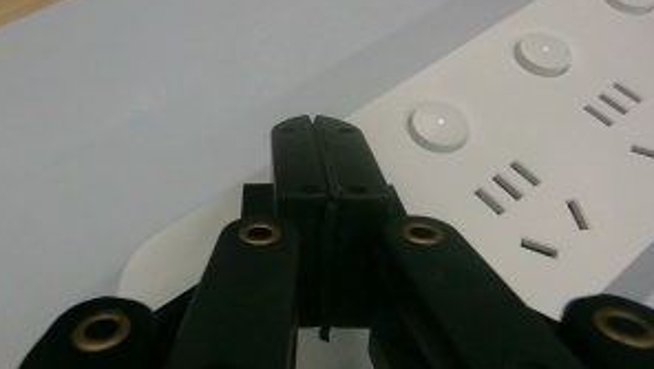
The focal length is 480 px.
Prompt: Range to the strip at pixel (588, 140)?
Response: 5.0 inches

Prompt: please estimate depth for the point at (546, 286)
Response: 4.1 inches

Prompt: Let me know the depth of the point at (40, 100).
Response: 6.5 inches

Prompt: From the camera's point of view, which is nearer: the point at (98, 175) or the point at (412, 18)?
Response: The point at (98, 175)

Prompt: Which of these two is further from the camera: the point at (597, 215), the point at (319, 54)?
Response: The point at (319, 54)

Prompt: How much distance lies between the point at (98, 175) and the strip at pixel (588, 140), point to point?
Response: 5.6 inches

